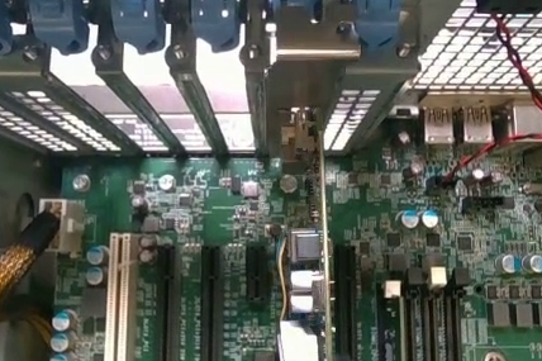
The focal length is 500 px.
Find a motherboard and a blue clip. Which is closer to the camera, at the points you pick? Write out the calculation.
Motherboard: at (502, 293), depth ≈ 22.9 cm
Blue clip: at (60, 24), depth ≈ 12.5 cm
Comparison: 12.5 < 22.9
Closer: blue clip
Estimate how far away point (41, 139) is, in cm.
21.0
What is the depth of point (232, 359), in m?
0.23
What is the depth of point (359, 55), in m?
0.13
